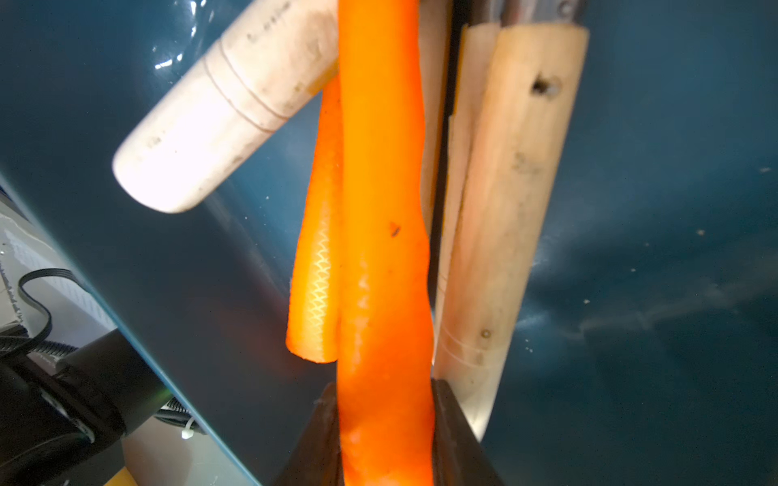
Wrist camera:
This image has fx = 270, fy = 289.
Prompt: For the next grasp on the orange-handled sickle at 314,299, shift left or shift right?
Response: Left

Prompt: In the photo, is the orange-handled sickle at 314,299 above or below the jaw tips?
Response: Above

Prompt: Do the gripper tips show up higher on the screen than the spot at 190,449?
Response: Yes

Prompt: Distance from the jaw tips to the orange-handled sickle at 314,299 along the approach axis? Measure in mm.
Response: 46mm

